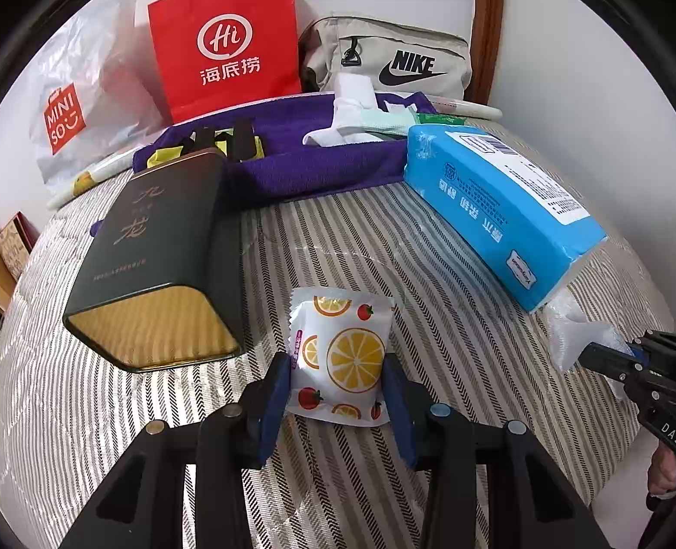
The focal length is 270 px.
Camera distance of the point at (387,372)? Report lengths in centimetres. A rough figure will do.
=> 10 centimetres
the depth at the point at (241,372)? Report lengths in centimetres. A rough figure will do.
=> 12 centimetres
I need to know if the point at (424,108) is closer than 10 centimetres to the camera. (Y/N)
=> N
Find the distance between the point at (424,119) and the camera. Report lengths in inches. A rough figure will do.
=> 10 inches
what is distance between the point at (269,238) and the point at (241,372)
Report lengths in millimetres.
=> 95 millimetres
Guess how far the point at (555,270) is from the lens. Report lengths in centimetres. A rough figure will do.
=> 11 centimetres
